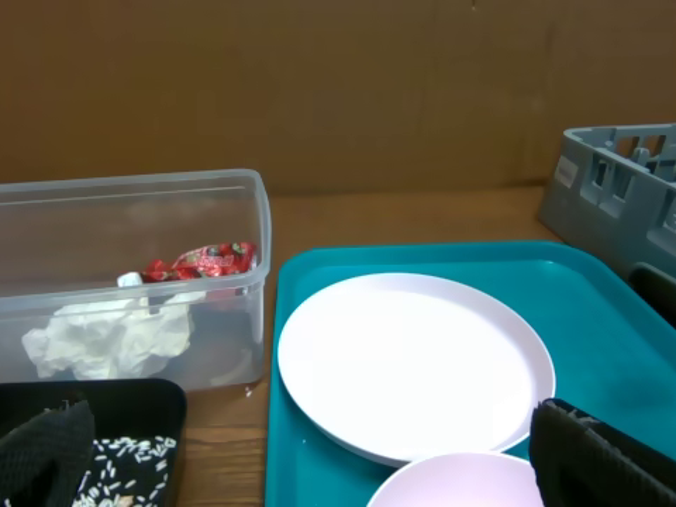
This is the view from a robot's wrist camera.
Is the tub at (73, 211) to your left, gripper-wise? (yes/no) Yes
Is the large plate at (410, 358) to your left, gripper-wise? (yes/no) No
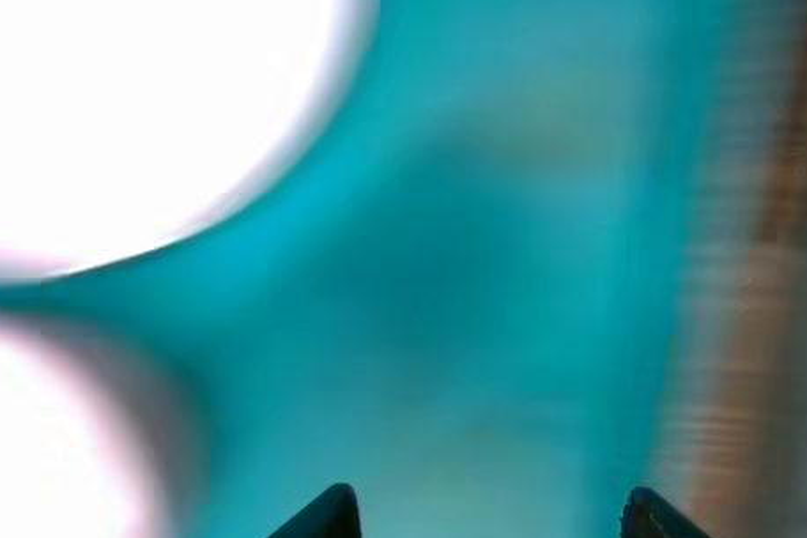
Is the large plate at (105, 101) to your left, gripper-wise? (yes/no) Yes
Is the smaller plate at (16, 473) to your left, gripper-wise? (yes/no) Yes
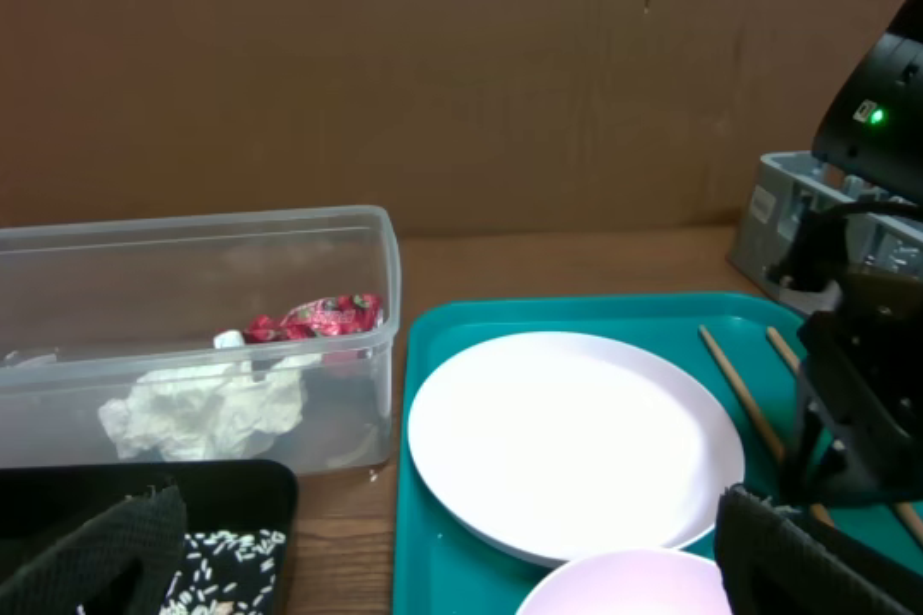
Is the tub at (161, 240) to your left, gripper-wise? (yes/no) Yes
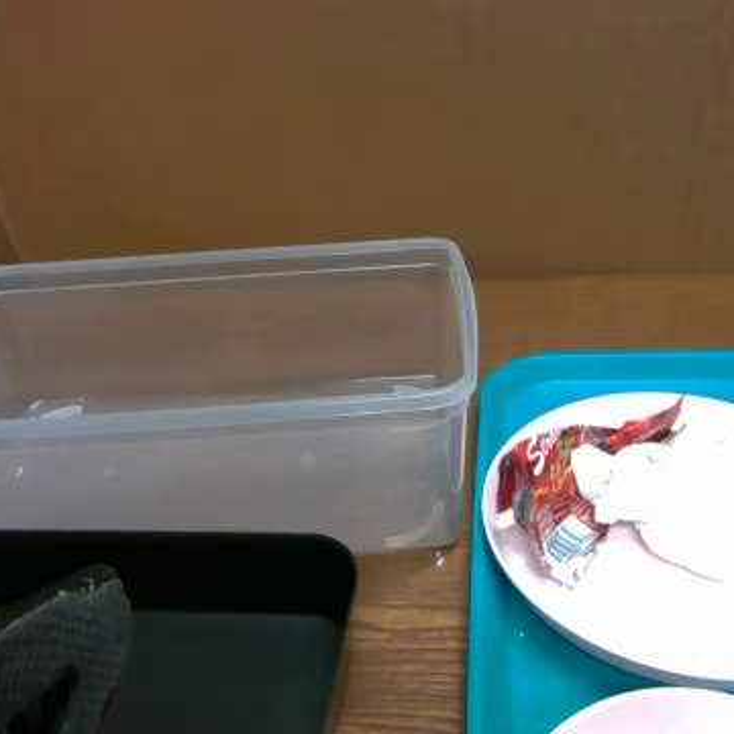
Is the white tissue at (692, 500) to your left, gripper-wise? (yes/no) No
